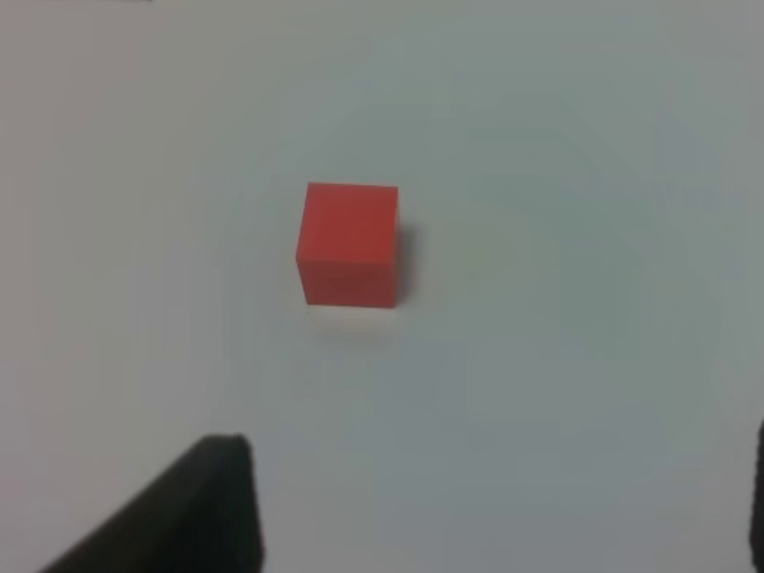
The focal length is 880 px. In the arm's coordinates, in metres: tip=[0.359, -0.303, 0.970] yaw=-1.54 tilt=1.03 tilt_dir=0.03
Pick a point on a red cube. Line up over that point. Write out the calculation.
Red cube: at (347, 261)
Where the gripper would land: below the picture
Gap right in the picture ≈ -0.053 m
Gap up in the picture ≈ 0.172 m
Picture right, in the arm's axes = (cos(yaw), sin(yaw)) = (cos(-1.54), sin(-1.54)) = (0.031, -1.000)
Picture up, in the arm's axes = (-sin(yaw), cos(yaw)) = (1.000, 0.031)
Move = gap right × picture right + gap up × picture up = -0.053 × (0.031, -1.000) + 0.172 × (1.000, 0.031) = (0.170, 0.058) m
Goal = tip + move = (0.359, -0.303) + (0.170, 0.058) = (0.529, -0.245) m
Distance to move = √(0.170² + 0.058²) = 0.180 m
Lined up before the move (within 0.02 m)? 0.180 ≥ 0.02, so no
